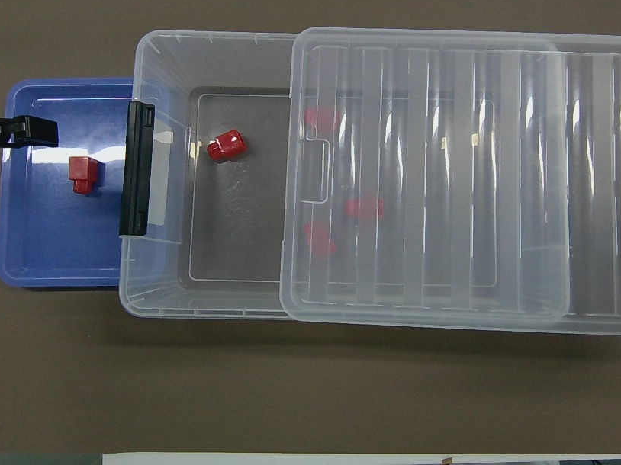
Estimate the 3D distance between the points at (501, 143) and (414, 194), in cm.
13.2
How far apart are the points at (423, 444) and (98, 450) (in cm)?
50.4
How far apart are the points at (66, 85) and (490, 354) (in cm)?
80.7
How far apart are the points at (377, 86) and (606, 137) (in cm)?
30.6
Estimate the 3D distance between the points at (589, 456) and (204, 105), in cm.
83.0
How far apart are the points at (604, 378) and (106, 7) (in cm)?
101.5
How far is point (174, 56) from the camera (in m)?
0.876
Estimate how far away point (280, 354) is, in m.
0.830
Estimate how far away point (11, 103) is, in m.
0.847
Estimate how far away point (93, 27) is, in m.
0.887
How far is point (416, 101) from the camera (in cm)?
69.5
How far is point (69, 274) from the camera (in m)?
0.826
